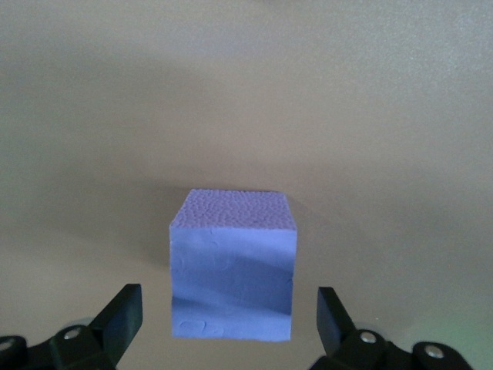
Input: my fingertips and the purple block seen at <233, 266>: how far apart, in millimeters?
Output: 38
